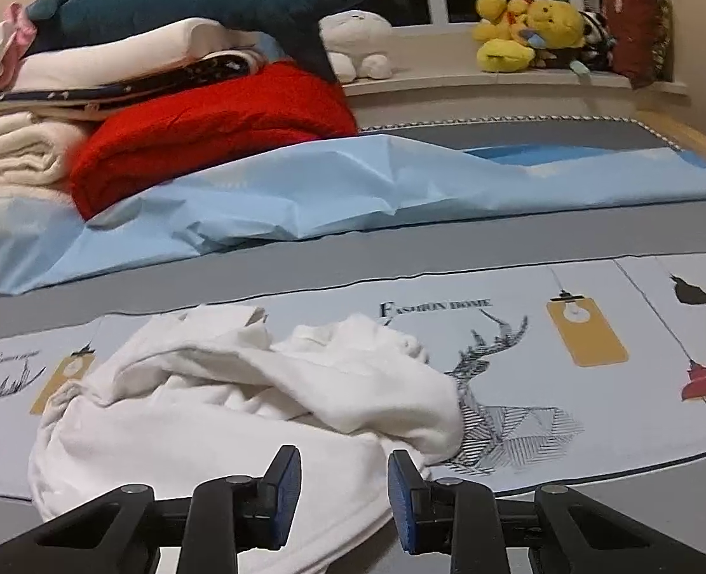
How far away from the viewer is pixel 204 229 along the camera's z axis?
2.491 ft

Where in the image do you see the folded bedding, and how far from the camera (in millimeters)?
(30,133), 818 millimeters

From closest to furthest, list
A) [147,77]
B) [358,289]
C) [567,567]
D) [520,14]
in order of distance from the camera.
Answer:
[567,567] → [358,289] → [147,77] → [520,14]

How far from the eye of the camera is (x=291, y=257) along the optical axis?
697 mm

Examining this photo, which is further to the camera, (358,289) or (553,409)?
(358,289)

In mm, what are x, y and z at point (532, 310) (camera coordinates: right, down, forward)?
(196, 22, 494)

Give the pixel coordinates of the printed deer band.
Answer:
[634, 355]

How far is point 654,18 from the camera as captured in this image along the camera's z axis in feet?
3.230

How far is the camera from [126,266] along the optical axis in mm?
784

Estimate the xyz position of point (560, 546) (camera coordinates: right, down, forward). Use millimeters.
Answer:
(34, 40, 63)

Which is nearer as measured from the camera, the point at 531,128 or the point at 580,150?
the point at 580,150

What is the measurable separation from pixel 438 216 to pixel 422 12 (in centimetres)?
163.8

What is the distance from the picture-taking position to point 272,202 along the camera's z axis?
0.766 m

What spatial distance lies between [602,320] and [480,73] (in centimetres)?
97.3

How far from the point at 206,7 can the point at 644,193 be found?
92.7 centimetres

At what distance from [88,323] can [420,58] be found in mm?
1166

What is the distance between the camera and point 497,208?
70.3 centimetres

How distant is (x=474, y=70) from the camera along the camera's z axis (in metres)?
1.237

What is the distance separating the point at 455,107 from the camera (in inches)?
48.71
